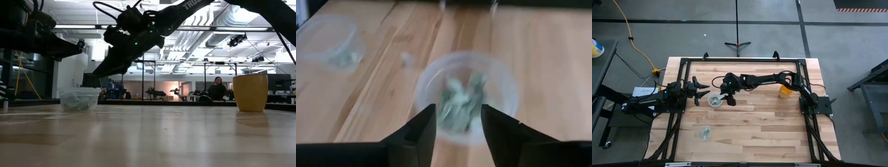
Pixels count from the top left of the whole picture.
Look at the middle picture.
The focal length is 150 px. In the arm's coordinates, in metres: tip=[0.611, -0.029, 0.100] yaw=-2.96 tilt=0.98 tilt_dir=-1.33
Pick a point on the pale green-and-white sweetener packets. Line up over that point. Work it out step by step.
Pale green-and-white sweetener packets: at (464, 100)
Spot straight below the gripper: (461, 141)
Gap right in the picture ≈ 0.007 m
Gap up in the picture ≈ 0.048 m
Picture right, in the arm's axes = (cos(yaw), sin(yaw)) = (cos(-2.96), sin(-2.96)) = (-0.984, -0.181)
Picture up, in the arm's axes = (-sin(yaw), cos(yaw)) = (0.181, -0.984)
Move = gap right × picture right + gap up × picture up = 0.007 × (-0.984, -0.181) + 0.048 × (0.181, -0.984) = (0.002, -0.048) m
New position = tip + move = (0.611, -0.029) + (0.002, -0.048) = (0.613, -0.077) m
Distance to move = √(0.002² + (-0.048)²) = 0.048 m
Lined up before moving (within 0.02 m)? 0.048 ≥ 0.02, so no
